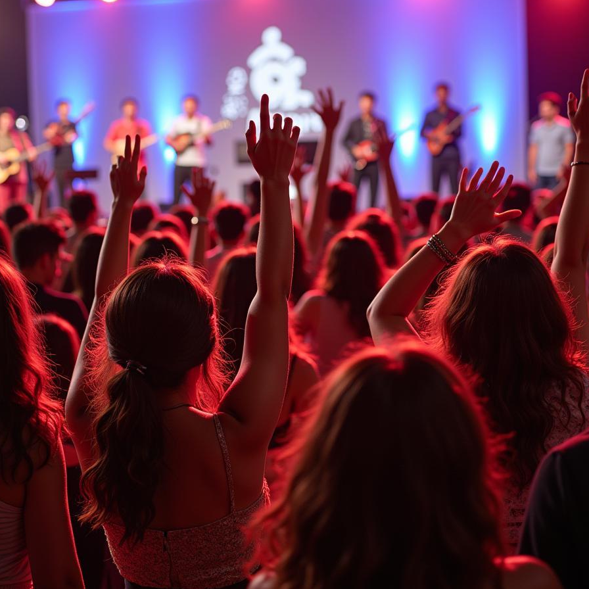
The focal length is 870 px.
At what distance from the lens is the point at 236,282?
2.78 m

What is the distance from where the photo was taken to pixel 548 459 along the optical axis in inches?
44.7

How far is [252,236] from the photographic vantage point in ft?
13.8

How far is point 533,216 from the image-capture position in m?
5.99

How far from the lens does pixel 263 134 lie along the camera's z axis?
1.76 metres

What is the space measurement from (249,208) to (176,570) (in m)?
6.77

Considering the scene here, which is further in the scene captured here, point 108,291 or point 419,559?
point 108,291

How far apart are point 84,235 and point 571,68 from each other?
10533 millimetres

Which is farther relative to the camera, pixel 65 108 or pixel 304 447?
pixel 65 108

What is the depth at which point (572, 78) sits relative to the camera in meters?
12.5

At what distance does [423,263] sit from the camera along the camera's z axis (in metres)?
1.83

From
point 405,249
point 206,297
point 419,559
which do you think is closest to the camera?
point 419,559

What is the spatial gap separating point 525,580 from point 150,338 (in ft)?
2.63

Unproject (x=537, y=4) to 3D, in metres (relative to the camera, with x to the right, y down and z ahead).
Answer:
(3.51, -4.19, 12.52)

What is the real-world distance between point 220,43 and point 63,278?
1002 centimetres

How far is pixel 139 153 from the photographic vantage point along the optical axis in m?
2.44

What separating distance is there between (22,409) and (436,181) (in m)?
10.5

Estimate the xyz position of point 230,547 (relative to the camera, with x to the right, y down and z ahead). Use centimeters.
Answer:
(-12, 47, 160)

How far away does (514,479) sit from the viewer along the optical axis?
1699mm

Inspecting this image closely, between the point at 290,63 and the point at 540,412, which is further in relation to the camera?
the point at 290,63

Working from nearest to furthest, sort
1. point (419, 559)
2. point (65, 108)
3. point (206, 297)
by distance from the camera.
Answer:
point (419, 559)
point (206, 297)
point (65, 108)

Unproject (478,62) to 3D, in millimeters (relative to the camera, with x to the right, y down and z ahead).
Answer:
(2761, -3470, 12972)

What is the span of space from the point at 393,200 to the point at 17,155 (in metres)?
8.37
